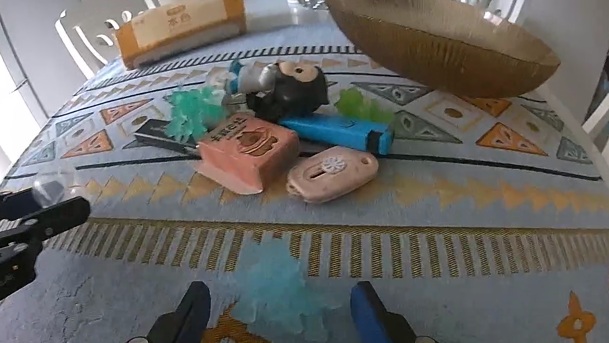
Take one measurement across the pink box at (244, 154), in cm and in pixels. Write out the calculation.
Physical size ≈ 5.2 cm
Edge pixels: (225, 189), (264, 120)
Size in pixels = sqrt((264 - 225)^2 + (189 - 120)^2) = 79 px
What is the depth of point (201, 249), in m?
0.15
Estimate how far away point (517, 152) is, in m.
0.17
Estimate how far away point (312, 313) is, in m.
0.12
